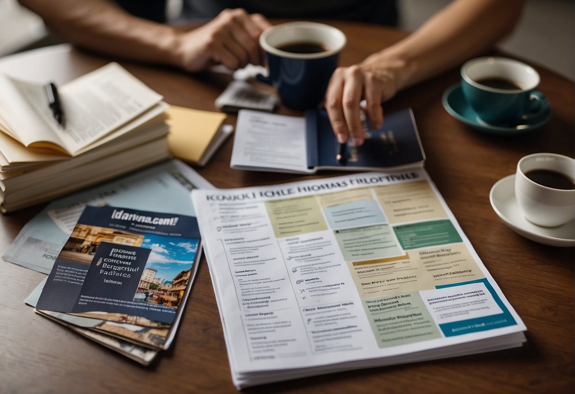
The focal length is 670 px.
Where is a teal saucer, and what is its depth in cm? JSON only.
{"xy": [480, 126], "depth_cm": 85.0}
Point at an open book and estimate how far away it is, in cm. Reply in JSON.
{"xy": [321, 143], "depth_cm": 84.6}
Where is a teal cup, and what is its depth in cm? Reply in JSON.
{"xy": [504, 91], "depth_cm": 82.6}
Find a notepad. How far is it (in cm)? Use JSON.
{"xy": [196, 134], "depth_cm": 85.3}
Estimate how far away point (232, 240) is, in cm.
72.5
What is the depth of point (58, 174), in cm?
76.2
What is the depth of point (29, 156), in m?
0.734
